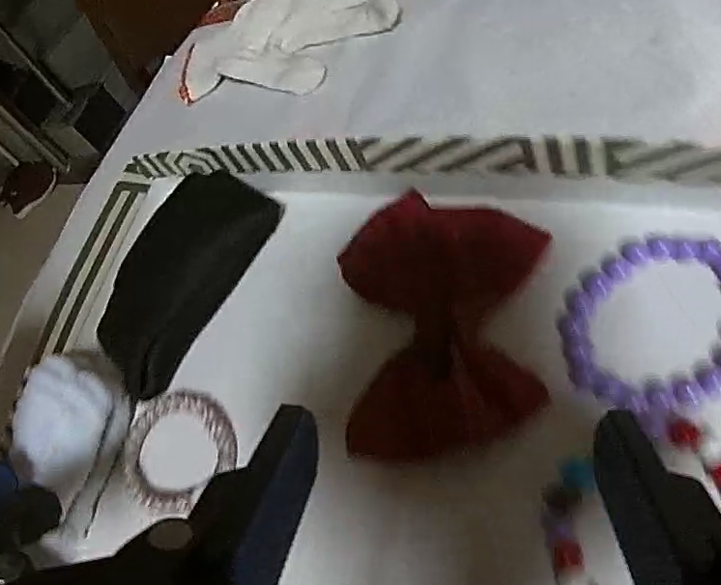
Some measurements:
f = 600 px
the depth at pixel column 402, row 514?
roughly 192 mm
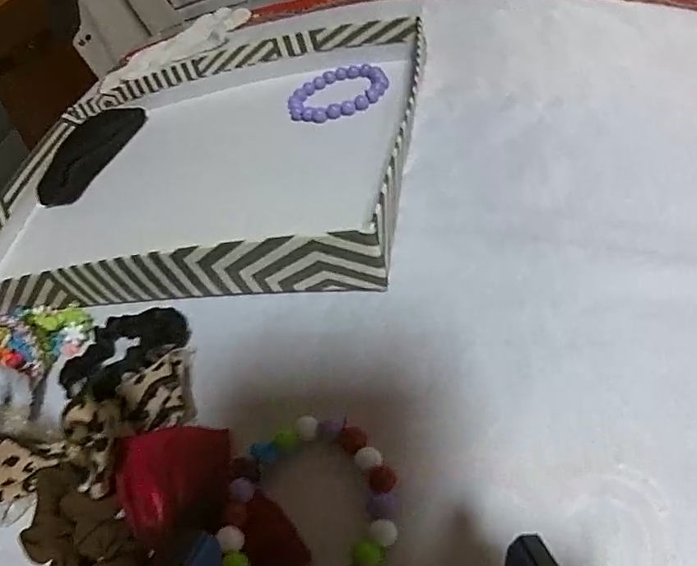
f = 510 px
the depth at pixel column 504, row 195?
roughly 239 mm
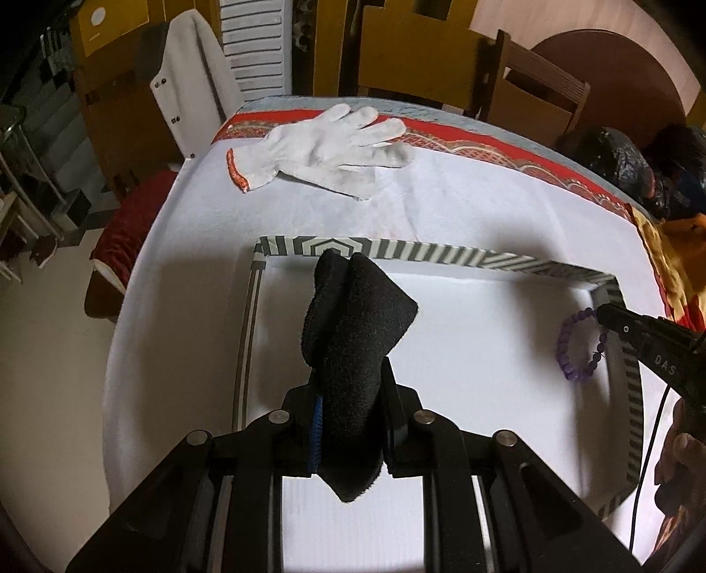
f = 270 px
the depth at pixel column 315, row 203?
roughly 213 mm
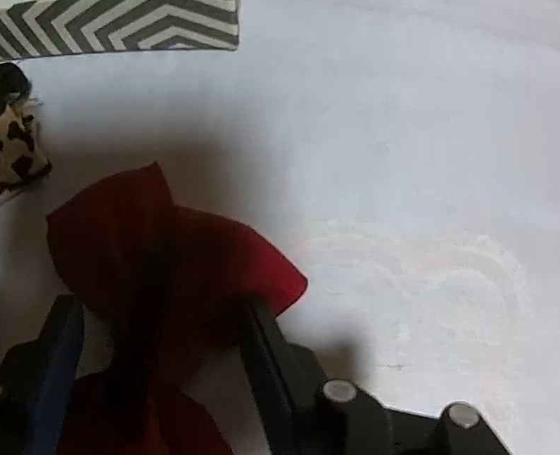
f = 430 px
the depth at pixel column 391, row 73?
roughly 163 mm
